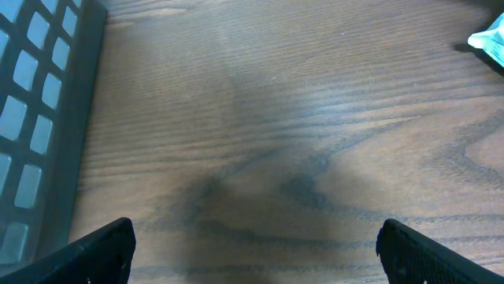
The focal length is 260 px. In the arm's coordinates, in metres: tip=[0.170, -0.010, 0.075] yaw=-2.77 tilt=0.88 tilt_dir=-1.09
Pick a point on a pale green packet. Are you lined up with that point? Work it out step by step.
Pale green packet: pixel (487, 40)
Going straight down, the gripper lands at: (268, 243)
Error right in the image ~ 0.182 m
Error up in the image ~ 0.153 m
Image right, in the arm's axes = (cos(yaw), sin(yaw)) = (cos(-2.77), sin(-2.77)) = (-0.932, -0.363)
Image up, in the arm's axes = (-sin(yaw), cos(yaw)) = (0.363, -0.932)
Move = error right * image right + error up * image up = 0.182 * (-0.932, -0.363) + 0.153 * (0.363, -0.932) = (-0.114, -0.209) m
Target = tip + move = (0.170, -0.010) + (-0.114, -0.209) = (0.056, -0.219) m
Distance to move = sqrt((-0.114)**2 + (-0.209)**2) = 0.238 m
Lined up (within 0.02 m)? 0.238 >= 0.02, so no
